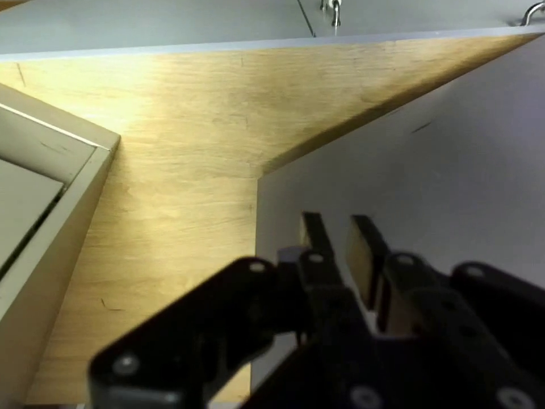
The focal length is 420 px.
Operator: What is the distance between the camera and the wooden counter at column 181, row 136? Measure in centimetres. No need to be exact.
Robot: 51 centimetres
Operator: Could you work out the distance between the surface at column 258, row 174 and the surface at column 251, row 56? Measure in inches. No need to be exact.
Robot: 6 inches
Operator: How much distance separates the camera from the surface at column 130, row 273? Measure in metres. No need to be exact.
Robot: 0.64 metres
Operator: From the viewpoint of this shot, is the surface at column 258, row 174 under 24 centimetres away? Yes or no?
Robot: no
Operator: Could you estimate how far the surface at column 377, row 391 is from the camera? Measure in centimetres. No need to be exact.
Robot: 7 centimetres
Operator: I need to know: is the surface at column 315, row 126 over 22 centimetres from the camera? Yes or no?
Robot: yes
